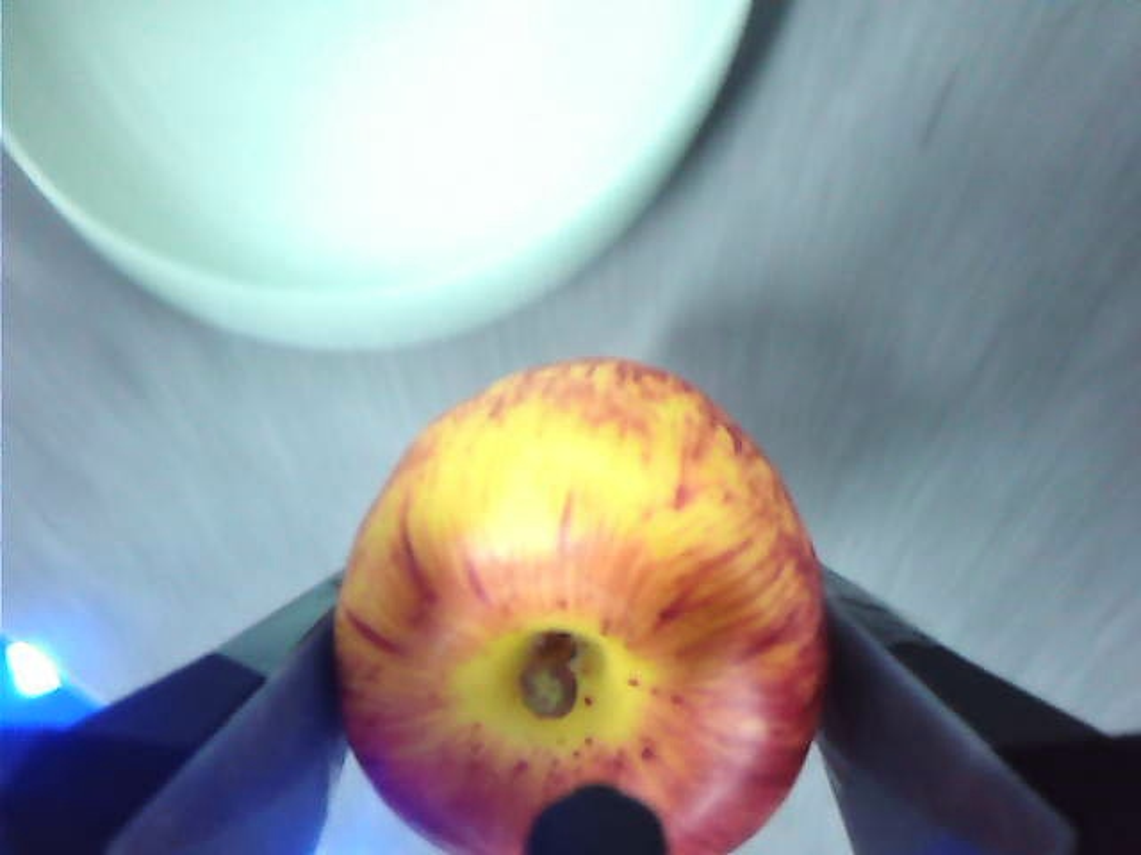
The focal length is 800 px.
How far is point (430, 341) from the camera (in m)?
0.214
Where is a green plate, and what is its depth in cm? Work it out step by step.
Position in the image: (359, 145)
Edges: (27, 174), (664, 174)
Apparent size = 664 - 27 = 637 px
Physical size: about 15.1 cm
Depth = focal length * physical size / apparent size = 800 * 15.1 / 637 = 19.0 cm
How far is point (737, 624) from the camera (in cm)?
8.9
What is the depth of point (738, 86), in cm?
19.6
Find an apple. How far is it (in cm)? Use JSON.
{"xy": [580, 597], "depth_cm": 8.7}
